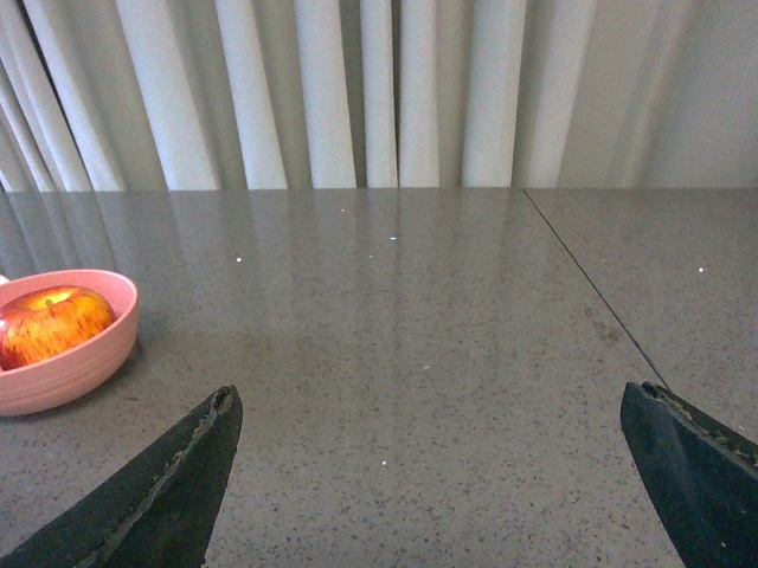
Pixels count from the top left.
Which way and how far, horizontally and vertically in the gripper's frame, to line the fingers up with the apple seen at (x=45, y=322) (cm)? Left: 21.3 cm, down: 9.1 cm
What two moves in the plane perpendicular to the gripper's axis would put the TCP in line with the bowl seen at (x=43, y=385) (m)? Left: 0.195 m, down: 0.106 m
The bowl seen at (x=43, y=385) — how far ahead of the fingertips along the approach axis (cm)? Around 12.2 cm
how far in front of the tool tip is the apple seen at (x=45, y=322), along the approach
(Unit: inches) Around 6.4 in
